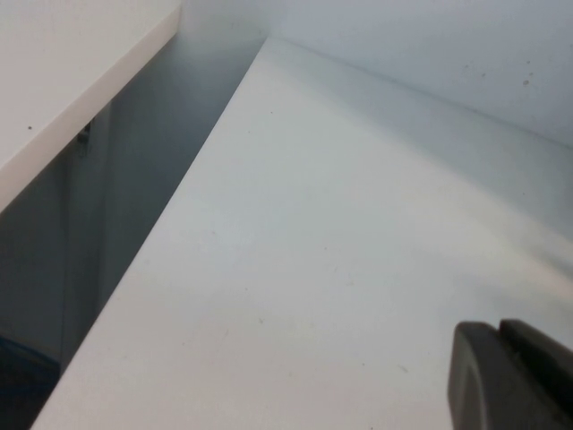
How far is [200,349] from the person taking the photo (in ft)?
0.85

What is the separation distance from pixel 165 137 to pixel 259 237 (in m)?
0.35

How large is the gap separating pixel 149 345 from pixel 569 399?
0.20 meters

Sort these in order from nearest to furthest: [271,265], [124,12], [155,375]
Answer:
[155,375] < [271,265] < [124,12]

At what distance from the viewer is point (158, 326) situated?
0.26 meters

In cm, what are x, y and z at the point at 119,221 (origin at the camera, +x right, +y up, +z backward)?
(-22.1, 0.1, -73.4)

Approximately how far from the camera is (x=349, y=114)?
19.36 inches

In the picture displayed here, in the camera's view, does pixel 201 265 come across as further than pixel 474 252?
No

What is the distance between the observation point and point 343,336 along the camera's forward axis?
0.969ft

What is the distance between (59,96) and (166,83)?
246 millimetres

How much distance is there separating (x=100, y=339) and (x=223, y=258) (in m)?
0.09

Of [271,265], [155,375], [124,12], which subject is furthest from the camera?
[124,12]

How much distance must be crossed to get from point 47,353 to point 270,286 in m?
0.58

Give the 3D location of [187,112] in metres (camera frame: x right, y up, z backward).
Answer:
(-0.109, 0.126, -0.619)

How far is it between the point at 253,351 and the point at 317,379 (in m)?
0.03

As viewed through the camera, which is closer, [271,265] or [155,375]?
[155,375]

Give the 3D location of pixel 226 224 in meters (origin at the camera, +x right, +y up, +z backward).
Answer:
(-0.034, -0.001, -0.330)

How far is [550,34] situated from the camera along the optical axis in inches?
20.82

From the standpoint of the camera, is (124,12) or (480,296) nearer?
(480,296)

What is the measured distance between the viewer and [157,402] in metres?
0.23

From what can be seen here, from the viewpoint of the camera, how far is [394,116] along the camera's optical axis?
51.8cm

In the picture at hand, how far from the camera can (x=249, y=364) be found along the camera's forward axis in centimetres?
26.2

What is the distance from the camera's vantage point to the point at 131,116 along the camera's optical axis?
2.071 ft
